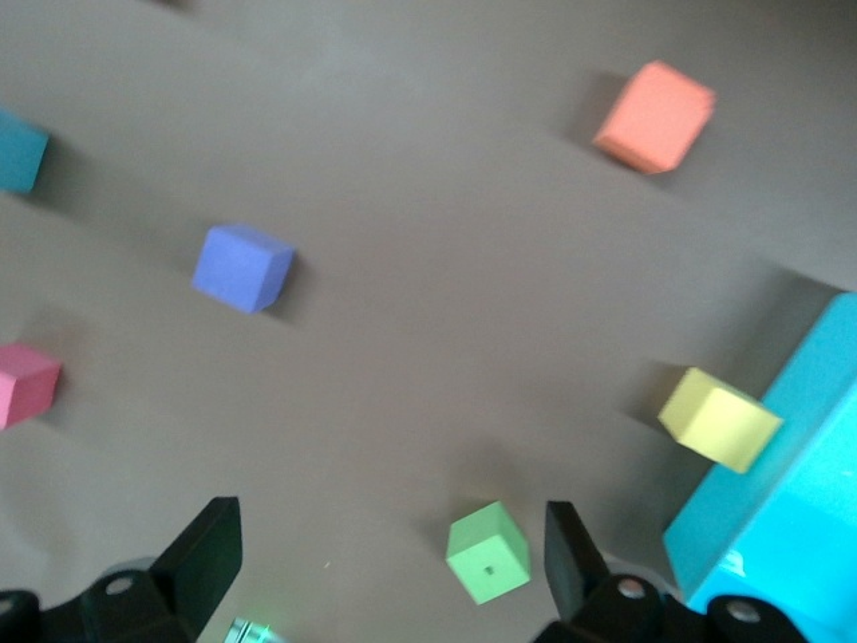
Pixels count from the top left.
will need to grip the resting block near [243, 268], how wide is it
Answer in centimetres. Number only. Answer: 8.3
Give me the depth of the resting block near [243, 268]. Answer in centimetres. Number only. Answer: 46.7
